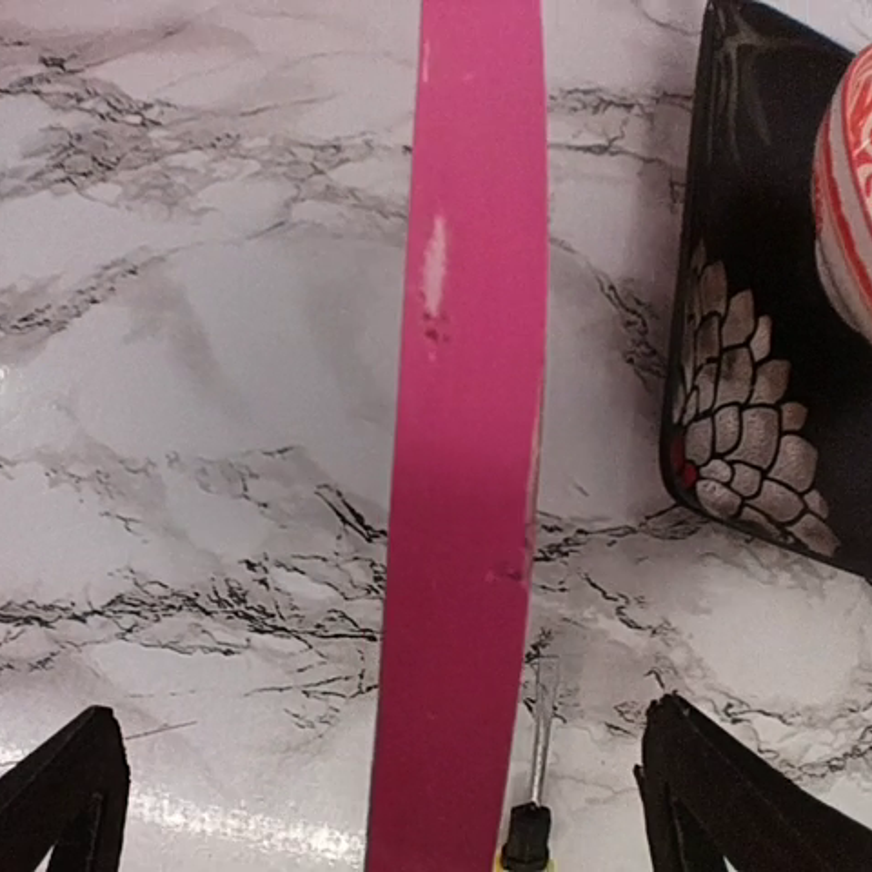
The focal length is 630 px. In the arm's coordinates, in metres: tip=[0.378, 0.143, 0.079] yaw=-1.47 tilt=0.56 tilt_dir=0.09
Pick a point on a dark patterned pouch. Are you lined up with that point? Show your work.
Dark patterned pouch: at (785, 362)
Going straight down, the gripper lands at: (381, 645)
Error right in the picture ≈ 0.127 m
Error up in the picture ≈ 0.079 m
Picture right, in the arm's axes = (cos(yaw), sin(yaw)) = (cos(-1.47), sin(-1.47)) = (0.101, -0.995)
Picture up, in the arm's axes = (-sin(yaw), cos(yaw)) = (0.995, 0.101)
Move = error right * picture right + error up * picture up = 0.127 * (0.101, -0.995) + 0.079 * (0.995, 0.101) = (0.091, -0.118) m
New position = tip + move = (0.378, 0.143) + (0.091, -0.118) = (0.469, 0.025) m
Distance to move = sqrt(0.091^2 + (-0.118)^2) = 0.149 m
Lined up (within 0.02 m)? 0.149 >= 0.02, so no
